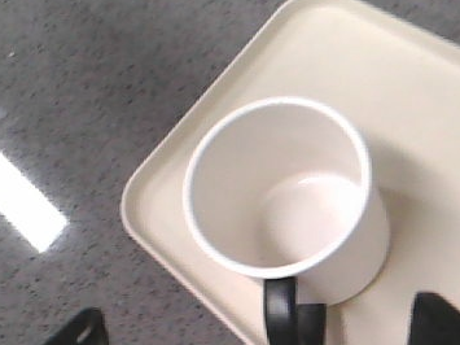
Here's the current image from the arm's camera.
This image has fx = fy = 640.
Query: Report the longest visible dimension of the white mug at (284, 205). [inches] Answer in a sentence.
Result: Measured along its longest side, the white mug at (284, 205) is about 4.5 inches.
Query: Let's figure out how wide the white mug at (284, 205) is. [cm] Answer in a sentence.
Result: The white mug at (284, 205) is approximately 7.9 centimetres in width.
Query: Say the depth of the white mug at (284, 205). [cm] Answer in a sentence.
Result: From where the picture was taken, the white mug at (284, 205) is about 39.4 centimetres away.
